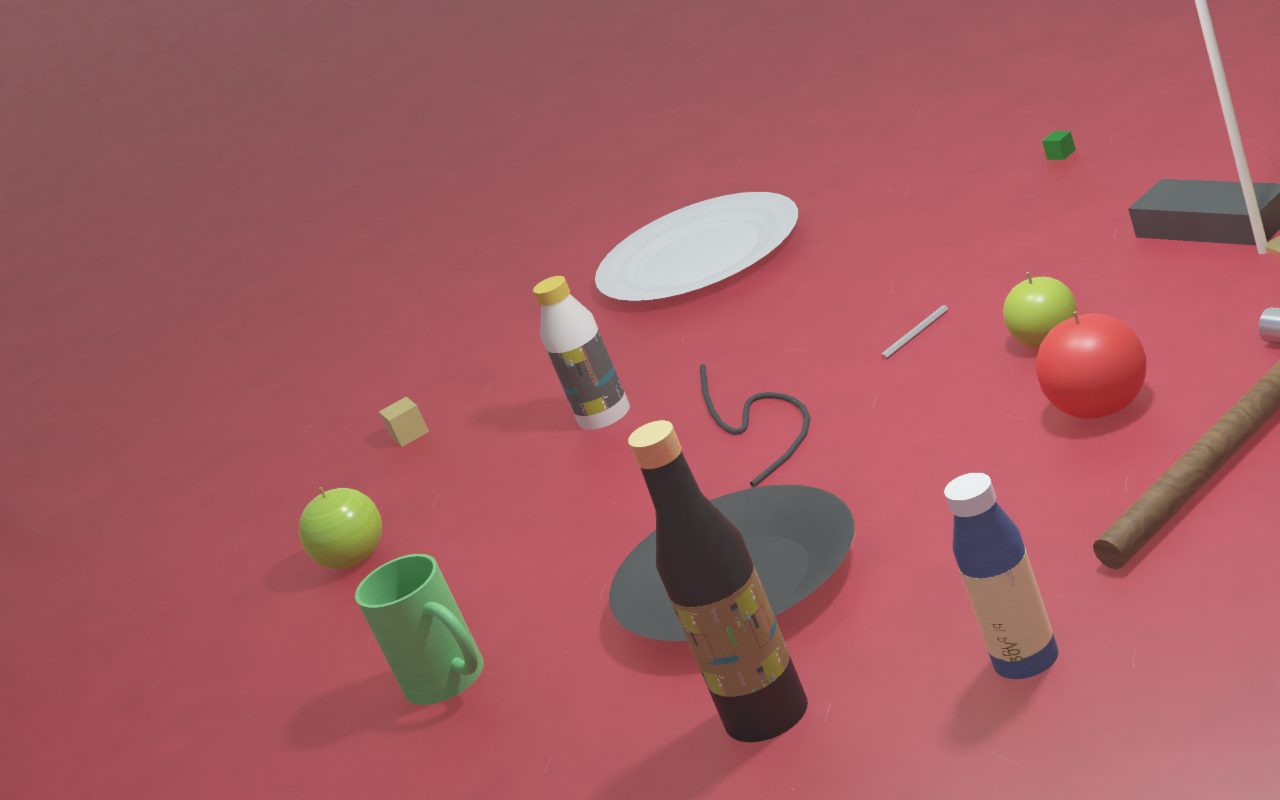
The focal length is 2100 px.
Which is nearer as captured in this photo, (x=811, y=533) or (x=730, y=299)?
(x=811, y=533)

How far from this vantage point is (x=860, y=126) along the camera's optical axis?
2.308 m

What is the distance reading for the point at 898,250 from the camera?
6.554 feet

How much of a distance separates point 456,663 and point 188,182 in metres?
1.652

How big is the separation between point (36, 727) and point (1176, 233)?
106.5 centimetres

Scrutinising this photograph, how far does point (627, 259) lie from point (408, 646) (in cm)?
71.8

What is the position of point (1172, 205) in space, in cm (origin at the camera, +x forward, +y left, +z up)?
(180.8, -45.9, 16.8)

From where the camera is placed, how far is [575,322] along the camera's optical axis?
6.092 feet

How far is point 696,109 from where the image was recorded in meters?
2.548

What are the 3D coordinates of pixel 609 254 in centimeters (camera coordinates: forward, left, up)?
(220.4, 3.2, 15.3)

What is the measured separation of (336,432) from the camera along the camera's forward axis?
82.62 inches

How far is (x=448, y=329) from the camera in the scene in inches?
87.66

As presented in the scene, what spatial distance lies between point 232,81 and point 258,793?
2121mm

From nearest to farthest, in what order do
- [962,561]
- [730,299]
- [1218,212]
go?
1. [962,561]
2. [1218,212]
3. [730,299]

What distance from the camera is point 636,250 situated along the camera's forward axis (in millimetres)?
2201

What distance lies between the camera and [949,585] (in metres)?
1.488
